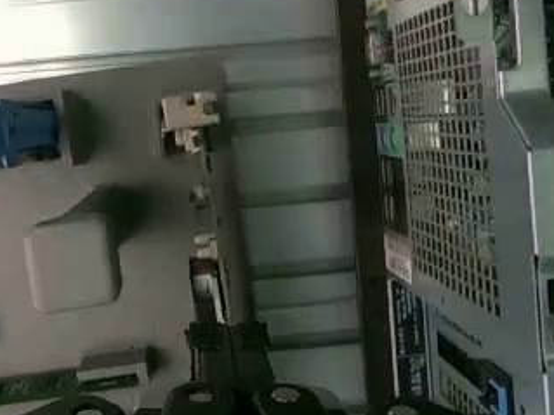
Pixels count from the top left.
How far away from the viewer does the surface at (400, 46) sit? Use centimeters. About 31.0 centimeters.
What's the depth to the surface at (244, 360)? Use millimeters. About 136 millimeters.
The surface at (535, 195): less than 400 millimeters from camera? Yes.
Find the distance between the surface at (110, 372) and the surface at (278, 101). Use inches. About 6.5 inches.
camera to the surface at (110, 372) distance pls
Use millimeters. About 349 millimeters.
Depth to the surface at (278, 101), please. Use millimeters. About 367 millimeters.
